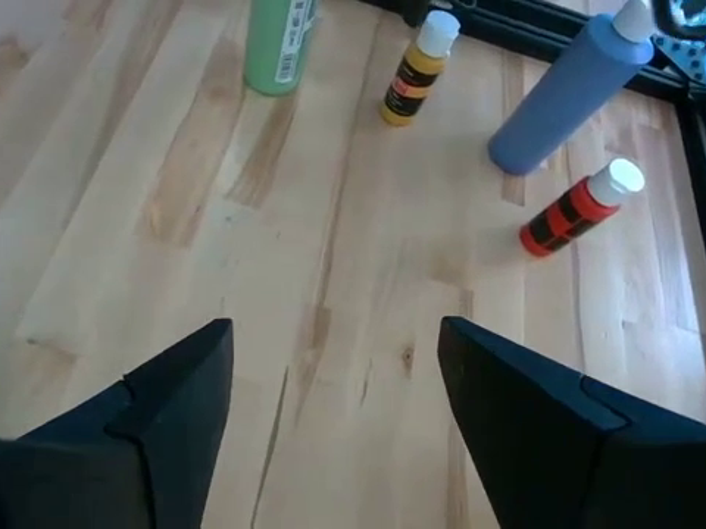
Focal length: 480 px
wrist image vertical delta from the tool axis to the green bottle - up: 94 mm
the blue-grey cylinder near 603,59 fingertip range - 331 mm
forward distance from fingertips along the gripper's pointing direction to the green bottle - 306 mm
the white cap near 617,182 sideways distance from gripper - right: 203 mm
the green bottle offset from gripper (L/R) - left: 33 mm
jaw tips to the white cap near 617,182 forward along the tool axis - 225 mm
